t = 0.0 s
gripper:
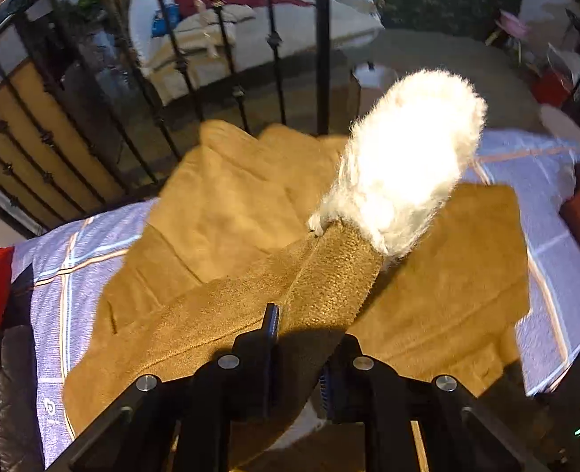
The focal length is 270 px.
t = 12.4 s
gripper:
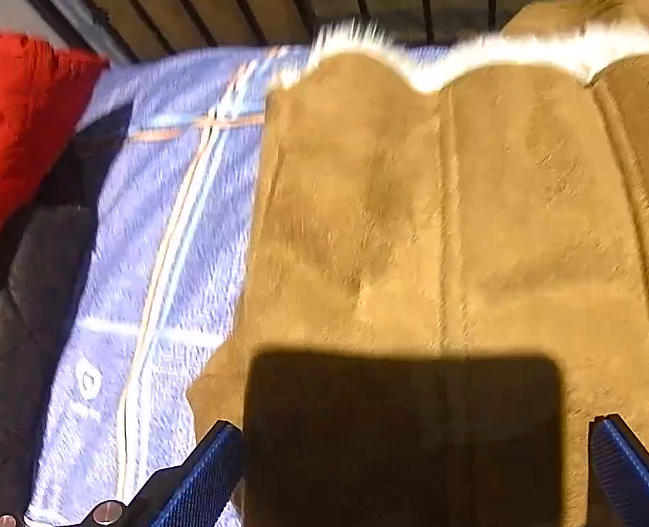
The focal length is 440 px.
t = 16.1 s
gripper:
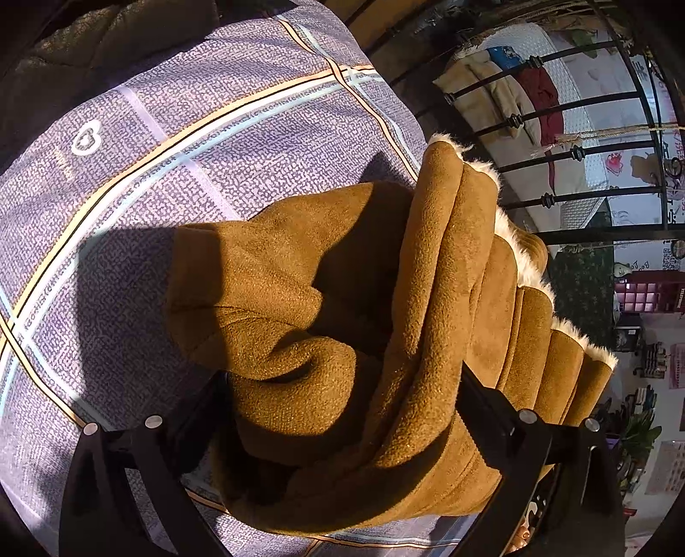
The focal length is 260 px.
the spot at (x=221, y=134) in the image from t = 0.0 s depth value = 0.274 m.
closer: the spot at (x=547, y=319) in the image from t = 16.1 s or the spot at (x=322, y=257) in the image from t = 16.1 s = The spot at (x=322, y=257) in the image from t = 16.1 s.
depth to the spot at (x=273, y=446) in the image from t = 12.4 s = 0.118 m.
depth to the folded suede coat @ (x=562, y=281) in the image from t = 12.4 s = 0.130 m.
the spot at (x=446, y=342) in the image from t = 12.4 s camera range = 0.131 m.
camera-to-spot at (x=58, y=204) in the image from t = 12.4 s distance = 0.322 m.
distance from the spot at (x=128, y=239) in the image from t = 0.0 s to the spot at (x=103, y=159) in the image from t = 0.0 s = 0.571 m.
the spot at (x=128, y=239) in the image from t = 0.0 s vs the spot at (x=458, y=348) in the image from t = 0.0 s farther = The spot at (x=128, y=239) in the image from t = 0.0 s.
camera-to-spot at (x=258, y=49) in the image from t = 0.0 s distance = 0.943 m.
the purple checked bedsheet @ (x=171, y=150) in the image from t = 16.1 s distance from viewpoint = 0.118 m.
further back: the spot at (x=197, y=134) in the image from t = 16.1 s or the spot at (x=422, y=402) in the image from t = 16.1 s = The spot at (x=197, y=134) in the image from t = 16.1 s.
